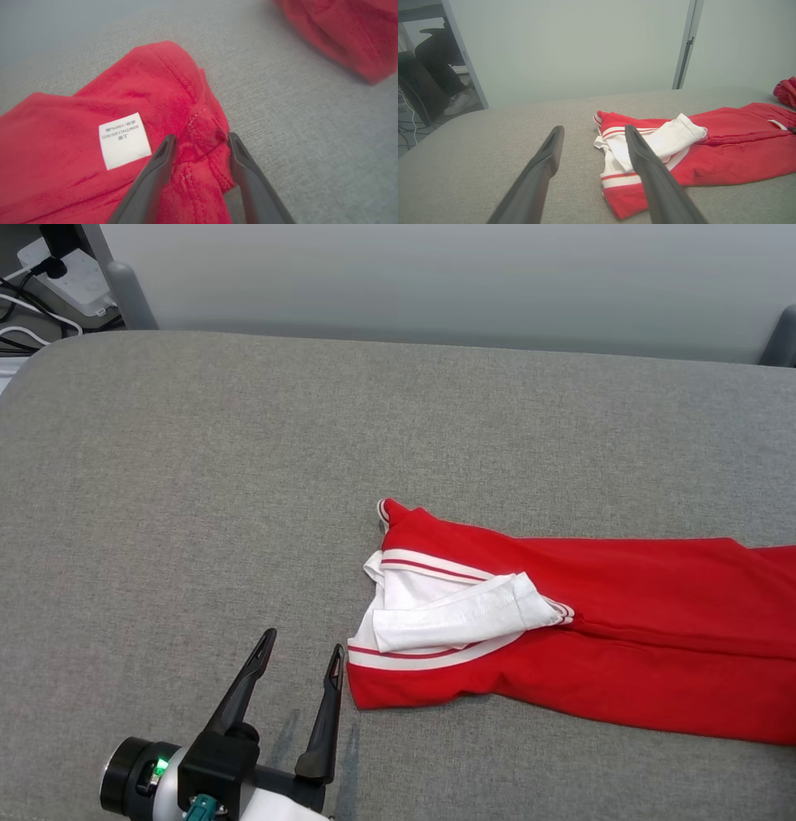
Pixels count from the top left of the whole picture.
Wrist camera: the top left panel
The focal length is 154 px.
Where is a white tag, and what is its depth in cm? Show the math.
Location: (124, 139)
Opposite edges: (101, 149), (146, 133)
Apparent size = √((146 − 101)² + (149 − 133)²) = 48 px
Actual size ≈ 2.9 cm
Depth = focal length × actual size / apparent size = 154 × 2.9 / 48 = 9.3 cm
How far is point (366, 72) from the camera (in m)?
0.098
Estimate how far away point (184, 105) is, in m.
0.104
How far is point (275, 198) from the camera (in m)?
0.063
